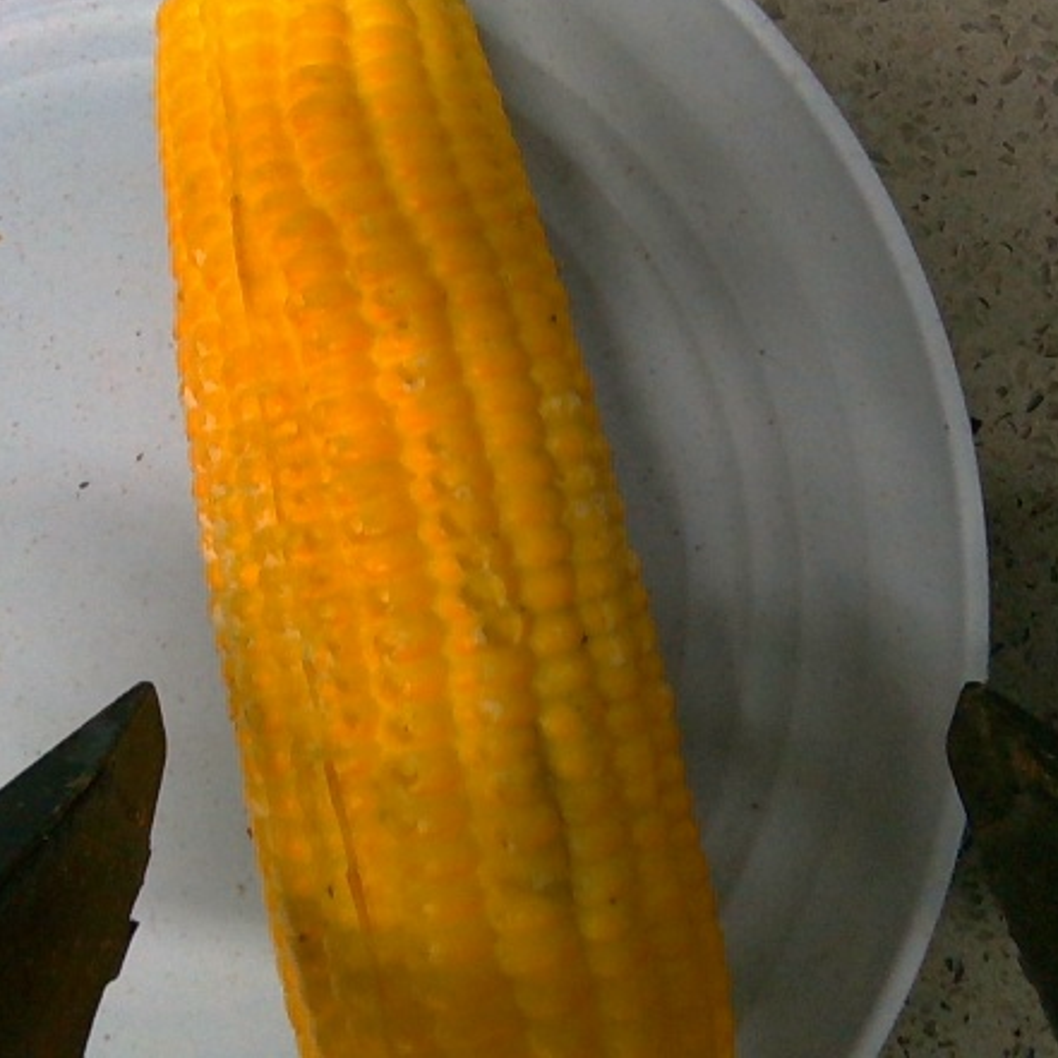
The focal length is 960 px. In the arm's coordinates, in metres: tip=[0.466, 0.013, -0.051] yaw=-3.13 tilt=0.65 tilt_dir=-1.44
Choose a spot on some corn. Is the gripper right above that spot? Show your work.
Corn: pixel (435, 531)
Where the gripper would land: (532, 708)
Error right in the image ≈ -0.010 m
Error up in the image ≈ 0.018 m
Image right, in the arm's axes = (cos(yaw), sin(yaw)) = (cos(-3.13), sin(-3.13)) = (-1.000, -0.012)
Image up, in the arm's axes = (-sin(yaw), cos(yaw)) = (0.012, -1.000)
Move = error right × image right + error up × image up = -0.010 × (-1.000, -0.012) + 0.018 × (0.012, -1.000) = (0.010, -0.018) m
New position = tip + move = (0.466, 0.013) + (0.010, -0.018) = (0.476, -0.005) m
Distance to move = √(0.010² + (-0.018)²) = 0.021 m
Lined up (within 0.02 m)? 0.021 ≥ 0.02, so no
